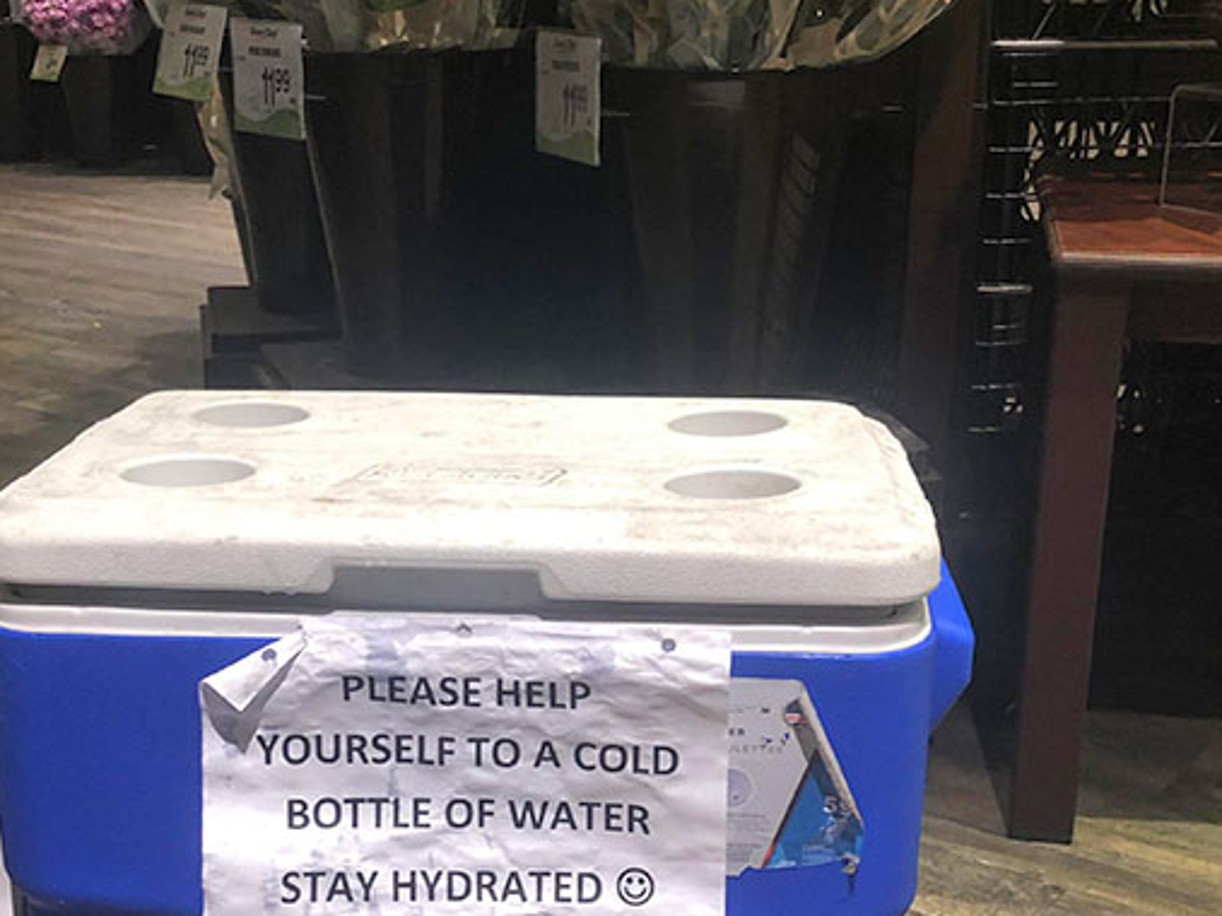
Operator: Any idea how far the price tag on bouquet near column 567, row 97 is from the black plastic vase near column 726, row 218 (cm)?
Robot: 17.0 cm.
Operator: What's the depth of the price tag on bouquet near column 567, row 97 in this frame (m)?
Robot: 2.136 m.
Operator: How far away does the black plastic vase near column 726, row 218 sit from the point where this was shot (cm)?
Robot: 207.8 cm.
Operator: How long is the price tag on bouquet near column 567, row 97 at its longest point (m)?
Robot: 0.104 m.
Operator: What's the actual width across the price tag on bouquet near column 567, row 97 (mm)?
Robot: 51 mm.
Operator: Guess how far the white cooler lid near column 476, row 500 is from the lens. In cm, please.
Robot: 157.1 cm.
